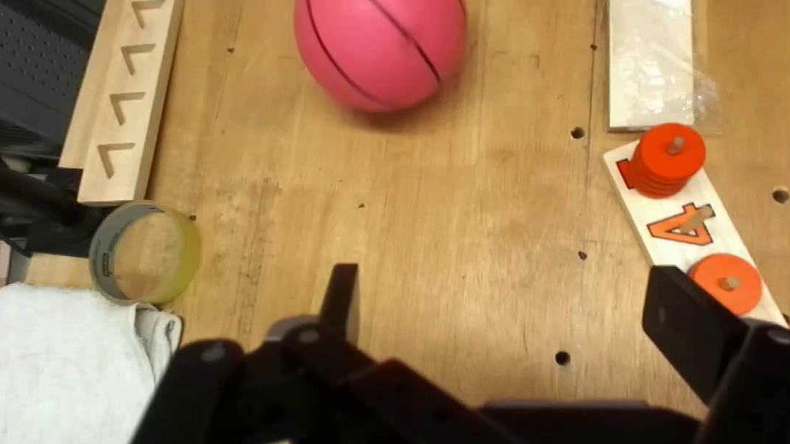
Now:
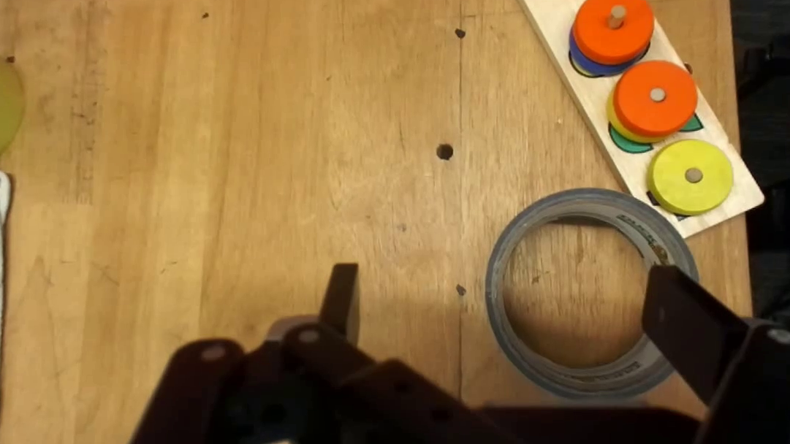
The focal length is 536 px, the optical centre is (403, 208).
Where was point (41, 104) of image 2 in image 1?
[214, 260]
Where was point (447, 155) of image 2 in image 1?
[564, 362]
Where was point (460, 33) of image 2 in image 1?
[583, 255]
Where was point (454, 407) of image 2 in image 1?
on the gripper
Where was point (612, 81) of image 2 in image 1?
hidden
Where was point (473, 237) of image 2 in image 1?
hidden
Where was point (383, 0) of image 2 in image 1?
[516, 215]
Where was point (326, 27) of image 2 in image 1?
[464, 231]
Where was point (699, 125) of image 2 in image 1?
out of view
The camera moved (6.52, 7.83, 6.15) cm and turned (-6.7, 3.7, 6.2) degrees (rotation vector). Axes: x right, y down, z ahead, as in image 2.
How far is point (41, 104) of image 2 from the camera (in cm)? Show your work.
Match in image 1: (214, 260)
Lens distortion: small
With the camera's turn undone = (214, 260) rotated by (6.7, -3.7, -6.2) degrees = (179, 220)
Shift in x = 179 − 41 = 138 px
Pixels from centre = 179 − 403 = -224 px
Depth = (focal length × move right − pixels from centre × move ahead) ÷ shift = (536 × 6.52 − (-224) × 6.15) ÷ 138 = (3494.72 − (-1377.6)) ÷ 138 = 4872.32 ÷ 138 = 35.3 cm
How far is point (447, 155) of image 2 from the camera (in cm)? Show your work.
Match in image 1: (564, 362)
Lens distortion: small
With the camera's turn undone = (564, 362) rotated by (6.7, -3.7, -6.2) degrees = (535, 279)
Shift in y = 279 − 155 = 124 px
Pixels from centre = 279 − 208 = 71 px
Depth = (focal length × move down − pixels from centre × move ahead) ÷ shift = (536 × 7.83 − 71 × 6.15) ÷ 124 = (4196.88 − 436.65) ÷ 124 = 3760.23 ÷ 124 = 30.3 cm
